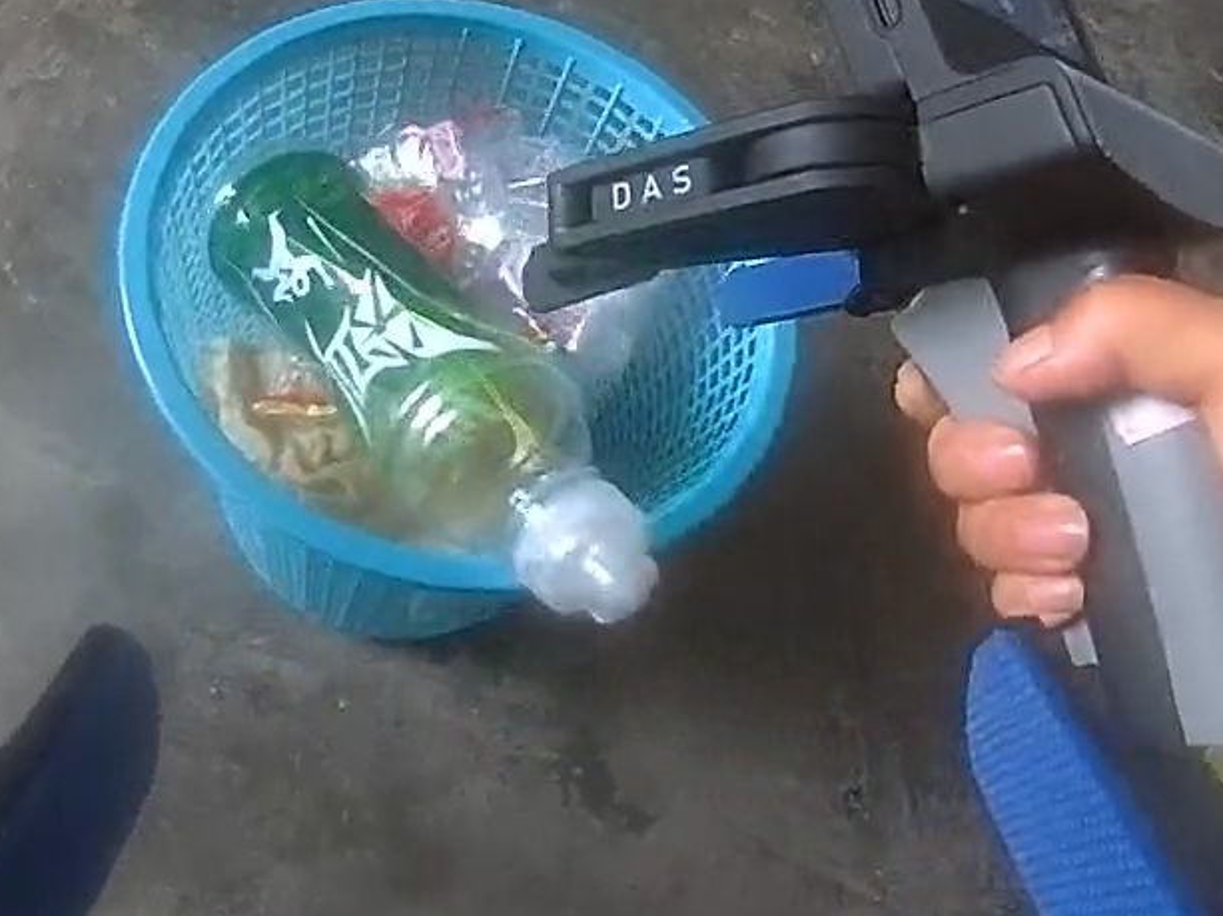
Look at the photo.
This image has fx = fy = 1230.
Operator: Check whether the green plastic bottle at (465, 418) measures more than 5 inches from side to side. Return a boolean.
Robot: False
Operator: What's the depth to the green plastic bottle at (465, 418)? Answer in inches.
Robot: 15.4 inches
